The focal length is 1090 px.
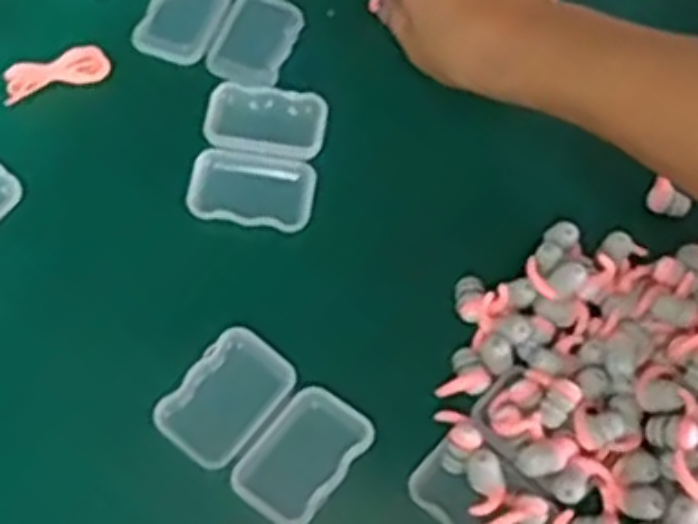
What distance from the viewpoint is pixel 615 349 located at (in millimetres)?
458

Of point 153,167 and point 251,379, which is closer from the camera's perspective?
point 251,379

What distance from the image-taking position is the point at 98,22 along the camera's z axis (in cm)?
54.8

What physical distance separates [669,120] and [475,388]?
137 mm

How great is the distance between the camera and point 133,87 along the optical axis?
53.2 cm

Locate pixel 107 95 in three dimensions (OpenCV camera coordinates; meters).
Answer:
(-0.119, -0.082, 0.528)

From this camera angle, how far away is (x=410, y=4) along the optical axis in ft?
1.63

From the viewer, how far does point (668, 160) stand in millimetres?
419

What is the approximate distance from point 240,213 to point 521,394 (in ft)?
0.49

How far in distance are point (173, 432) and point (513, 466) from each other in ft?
0.45

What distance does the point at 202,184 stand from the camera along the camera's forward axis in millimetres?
501

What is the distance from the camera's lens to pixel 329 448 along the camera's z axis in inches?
17.66

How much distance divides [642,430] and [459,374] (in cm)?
7.7

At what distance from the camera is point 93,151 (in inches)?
20.14

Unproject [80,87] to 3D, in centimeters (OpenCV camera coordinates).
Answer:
(-13.2, -8.5, 52.7)

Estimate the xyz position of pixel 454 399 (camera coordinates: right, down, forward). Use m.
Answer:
(0.044, 0.058, 0.464)

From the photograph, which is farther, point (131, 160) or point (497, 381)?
point (131, 160)

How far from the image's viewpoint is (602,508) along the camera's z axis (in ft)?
1.46

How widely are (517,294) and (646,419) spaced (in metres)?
0.07

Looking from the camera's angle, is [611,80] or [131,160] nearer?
[611,80]
